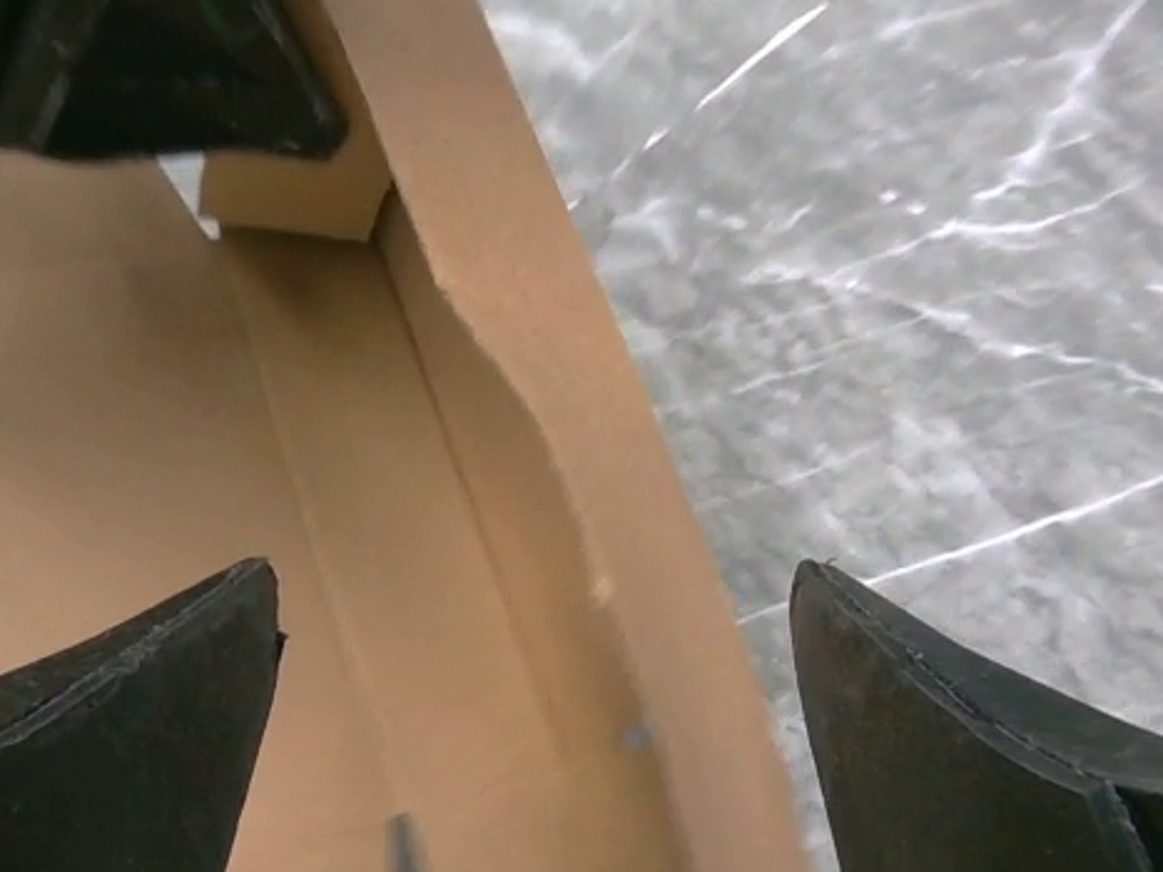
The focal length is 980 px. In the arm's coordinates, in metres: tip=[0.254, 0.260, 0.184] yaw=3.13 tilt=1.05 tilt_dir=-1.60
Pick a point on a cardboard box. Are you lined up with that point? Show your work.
Cardboard box: at (80, 404)
Going straight down, the gripper lands at: (543, 607)
Gap right in the picture ~ -0.127 m
Gap up in the picture ~ 0.055 m
Picture right, in the arm's axes = (cos(yaw), sin(yaw)) = (cos(3.13), sin(3.13)) = (-1.000, 0.012)
Picture up, in the arm's axes = (-sin(yaw), cos(yaw)) = (-0.012, -1.000)
Move = gap right * picture right + gap up * picture up = -0.127 * (-1.000, 0.012) + 0.055 * (-0.012, -1.000) = (0.126, -0.057) m
Target = tip + move = (0.254, 0.260) + (0.126, -0.057) = (0.380, 0.203) m
Length of the move = sqrt(0.126**2 + (-0.057)**2) = 0.138 m
Lined up (within 0.02 m)? 0.138 >= 0.02, so no
